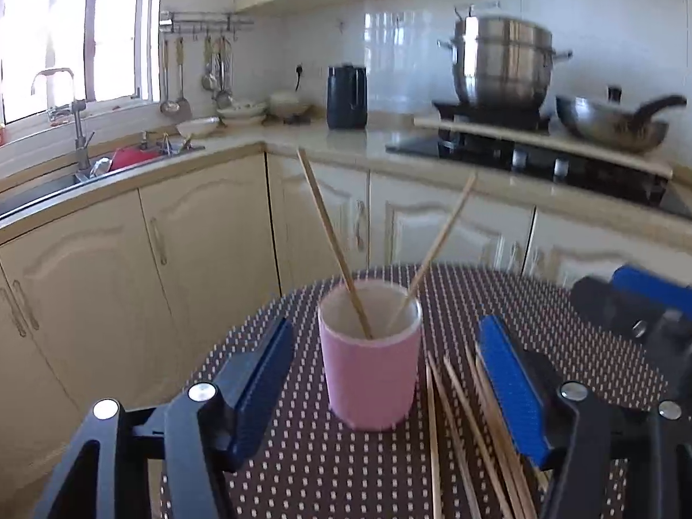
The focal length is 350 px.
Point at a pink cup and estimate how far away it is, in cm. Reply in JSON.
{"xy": [370, 364], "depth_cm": 24.5}
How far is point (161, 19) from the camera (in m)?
1.038
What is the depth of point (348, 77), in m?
1.111
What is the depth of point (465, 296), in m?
0.476
